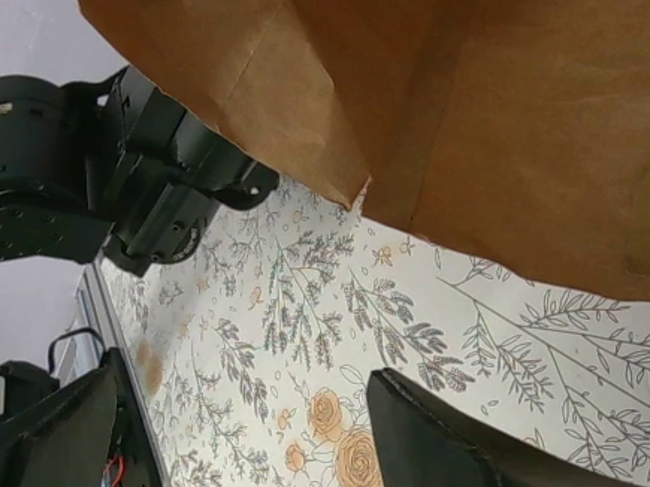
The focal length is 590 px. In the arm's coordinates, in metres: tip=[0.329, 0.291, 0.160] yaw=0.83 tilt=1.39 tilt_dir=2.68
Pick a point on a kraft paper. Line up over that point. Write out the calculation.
Kraft paper: pixel (463, 75)
Where the gripper would land: (571, 428)
Error right in the picture ≈ 0.014 m (measured parallel to the ground, though from here the point appears left of the landing spot)
Error up in the picture ≈ 0.136 m
Picture right, in the arm's axes = (cos(yaw), sin(yaw)) = (cos(0.83), sin(0.83)) = (0.675, 0.738)
Picture up, in the arm's axes = (-sin(yaw), cos(yaw)) = (-0.738, 0.675)
Move = error right × picture right + error up × picture up = 0.014 × (0.675, 0.738) + 0.136 × (-0.738, 0.675) = (-0.091, 0.102) m
New position = tip + move = (0.329, 0.291) + (-0.091, 0.102) = (0.238, 0.393) m
Length of the move = √((-0.091)² + 0.102²) = 0.137 m
Lined up before moving (within 0.02 m)? 0.137 ≥ 0.02, so no
